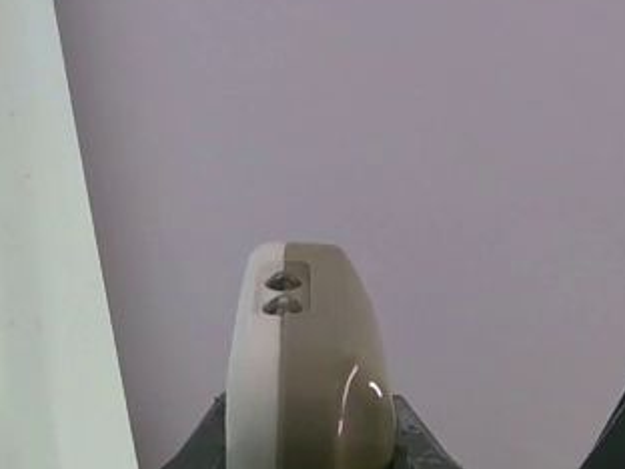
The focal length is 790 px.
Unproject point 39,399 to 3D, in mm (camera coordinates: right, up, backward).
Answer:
(-201, -122, -569)

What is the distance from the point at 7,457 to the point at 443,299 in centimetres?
45.0

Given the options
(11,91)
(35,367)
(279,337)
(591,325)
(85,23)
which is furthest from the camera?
(85,23)

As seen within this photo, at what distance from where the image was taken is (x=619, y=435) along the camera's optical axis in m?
0.180

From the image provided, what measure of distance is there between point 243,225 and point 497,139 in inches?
10.78

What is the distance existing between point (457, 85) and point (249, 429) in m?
0.748

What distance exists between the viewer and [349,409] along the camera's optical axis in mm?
96

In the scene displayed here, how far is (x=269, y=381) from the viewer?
0.097 meters

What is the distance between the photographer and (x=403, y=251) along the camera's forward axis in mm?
801

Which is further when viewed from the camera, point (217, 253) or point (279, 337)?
point (217, 253)

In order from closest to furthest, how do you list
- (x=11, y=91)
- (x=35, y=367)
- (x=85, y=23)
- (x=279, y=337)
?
(x=279, y=337)
(x=35, y=367)
(x=11, y=91)
(x=85, y=23)

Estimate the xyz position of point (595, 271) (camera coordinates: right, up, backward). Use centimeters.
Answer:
(28.5, -3.8, -78.1)

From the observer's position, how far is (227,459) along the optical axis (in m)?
0.097

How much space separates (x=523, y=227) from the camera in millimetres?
791

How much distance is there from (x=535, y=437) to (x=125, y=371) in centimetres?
43.1

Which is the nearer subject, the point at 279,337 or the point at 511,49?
the point at 279,337

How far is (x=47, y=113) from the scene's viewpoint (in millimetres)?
695

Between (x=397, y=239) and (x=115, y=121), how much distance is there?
1.050 feet

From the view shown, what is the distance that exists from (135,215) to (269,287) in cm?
73.6

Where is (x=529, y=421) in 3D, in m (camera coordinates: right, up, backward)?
(0.221, -0.191, -0.780)

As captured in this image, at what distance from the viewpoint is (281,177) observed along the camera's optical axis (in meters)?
0.816

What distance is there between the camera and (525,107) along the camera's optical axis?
798 mm
